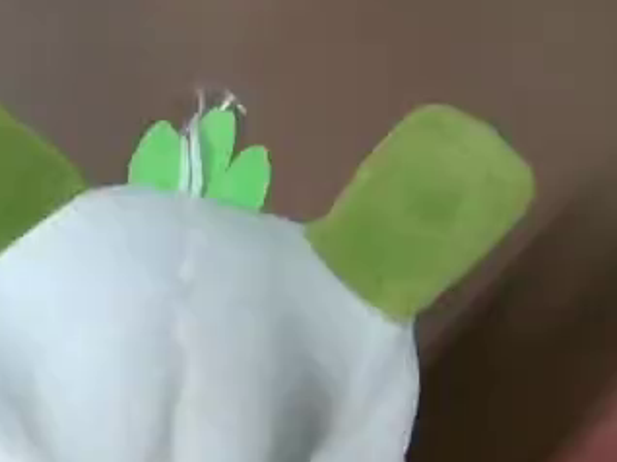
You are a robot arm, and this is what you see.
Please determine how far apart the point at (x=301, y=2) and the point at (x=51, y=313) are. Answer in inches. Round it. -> 10 inches
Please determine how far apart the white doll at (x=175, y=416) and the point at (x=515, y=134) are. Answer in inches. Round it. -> 11 inches
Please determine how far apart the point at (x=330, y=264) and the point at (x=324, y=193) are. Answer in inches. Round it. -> 7 inches
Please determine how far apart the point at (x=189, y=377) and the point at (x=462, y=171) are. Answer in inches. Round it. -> 3 inches
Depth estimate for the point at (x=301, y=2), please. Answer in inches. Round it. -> 14 inches
